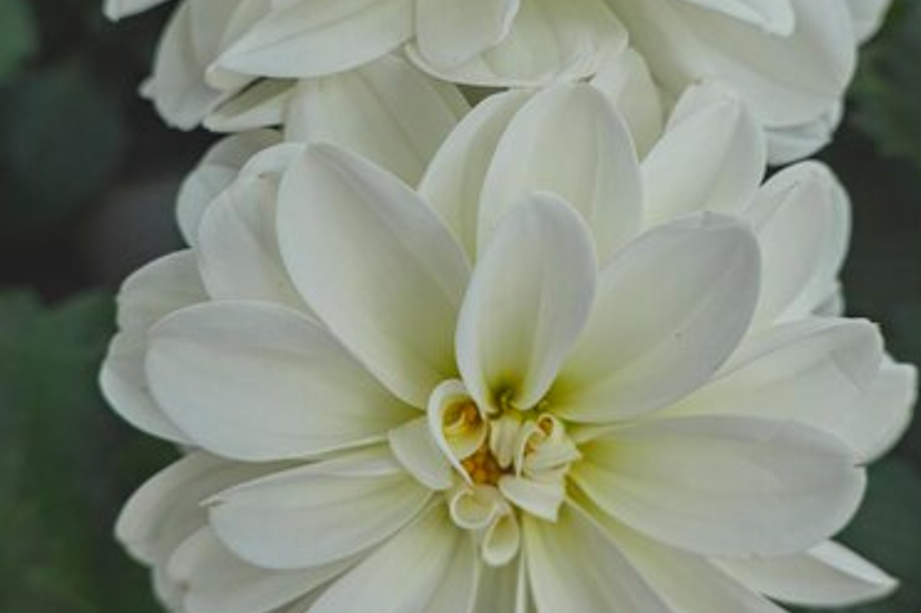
**Roughly how far is the point at column 353, row 85 from the soft white petal at pixel column 723, row 482 in the actual scene?**
about 6.8 centimetres

**From this vantage point, how far off is the soft white petal at pixel column 723, row 482?**
about 31.2 centimetres

**I'm trying to figure out if the flower center at pixel column 502, row 470 or the point at column 23, row 395 is closer to the camera. Which?**
the flower center at pixel column 502, row 470

**Which is more close to camera, the point at column 135, row 601 or the point at column 376, row 115?**
the point at column 376, row 115

**Depth reading at the point at column 353, row 85?**
about 32.2 centimetres

